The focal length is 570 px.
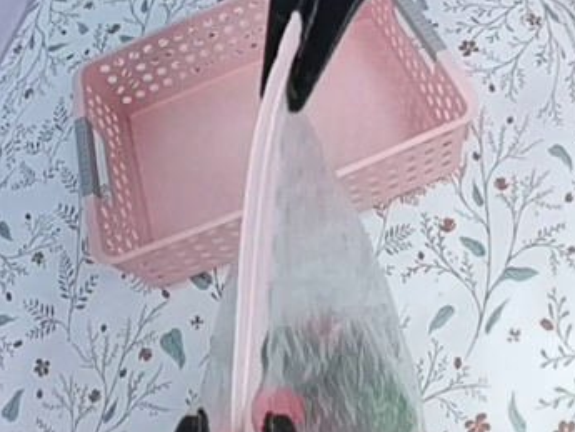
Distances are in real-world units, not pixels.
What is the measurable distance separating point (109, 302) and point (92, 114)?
164mm

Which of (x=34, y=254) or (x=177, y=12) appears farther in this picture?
(x=177, y=12)

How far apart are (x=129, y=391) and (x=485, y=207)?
1.029ft

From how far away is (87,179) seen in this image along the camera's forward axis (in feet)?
1.375

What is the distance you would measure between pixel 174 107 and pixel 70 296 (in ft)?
0.673

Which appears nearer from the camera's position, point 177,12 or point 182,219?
point 182,219

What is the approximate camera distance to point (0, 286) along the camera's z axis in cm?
49.5

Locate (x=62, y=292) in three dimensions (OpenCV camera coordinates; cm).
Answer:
(-19.9, 7.2, 47.7)

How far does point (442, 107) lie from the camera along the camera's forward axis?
413 mm

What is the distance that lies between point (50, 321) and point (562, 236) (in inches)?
16.90

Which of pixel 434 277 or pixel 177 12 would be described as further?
pixel 177 12

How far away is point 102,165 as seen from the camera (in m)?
0.459

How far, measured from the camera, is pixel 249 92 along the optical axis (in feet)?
1.721

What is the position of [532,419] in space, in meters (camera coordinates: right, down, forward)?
(0.170, 0.143, 0.354)

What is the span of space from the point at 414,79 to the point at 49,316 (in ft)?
1.231

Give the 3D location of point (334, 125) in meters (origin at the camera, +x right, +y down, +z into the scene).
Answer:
(0.041, -0.078, 0.489)

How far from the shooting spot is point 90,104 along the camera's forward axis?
472 mm

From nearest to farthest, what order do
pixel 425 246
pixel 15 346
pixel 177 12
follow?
pixel 425 246, pixel 15 346, pixel 177 12

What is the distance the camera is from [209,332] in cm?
43.5

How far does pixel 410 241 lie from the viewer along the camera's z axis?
0.432m

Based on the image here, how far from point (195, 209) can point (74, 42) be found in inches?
11.87

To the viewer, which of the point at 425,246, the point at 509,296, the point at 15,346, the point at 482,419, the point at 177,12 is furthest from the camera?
the point at 177,12

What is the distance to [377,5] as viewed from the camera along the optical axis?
19.09 inches
